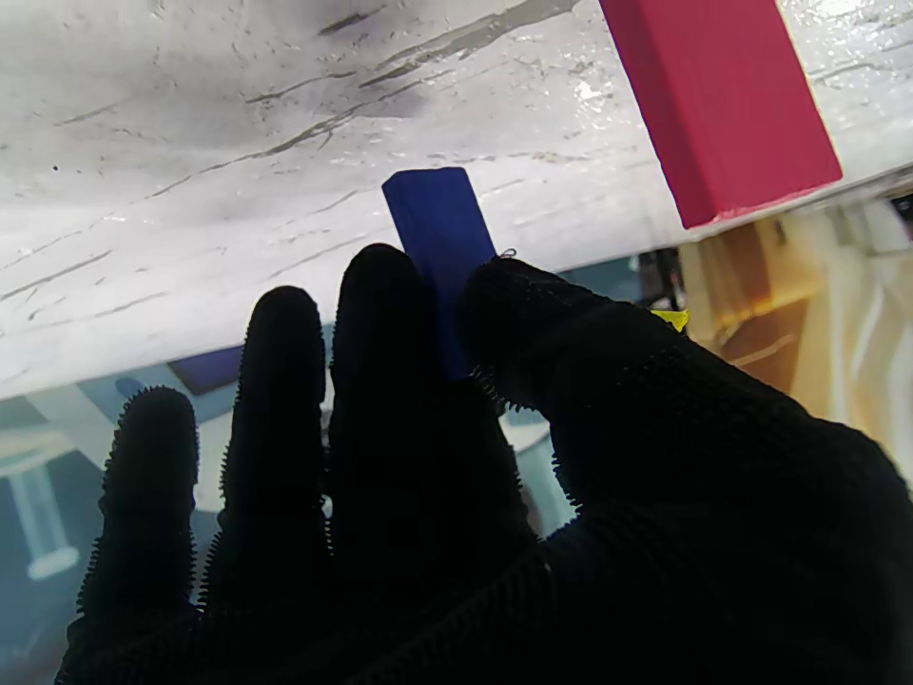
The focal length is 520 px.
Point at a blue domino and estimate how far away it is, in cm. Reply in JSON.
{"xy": [429, 193], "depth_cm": 10.2}
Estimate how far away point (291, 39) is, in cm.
7.3
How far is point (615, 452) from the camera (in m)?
0.060
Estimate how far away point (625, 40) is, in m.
0.067
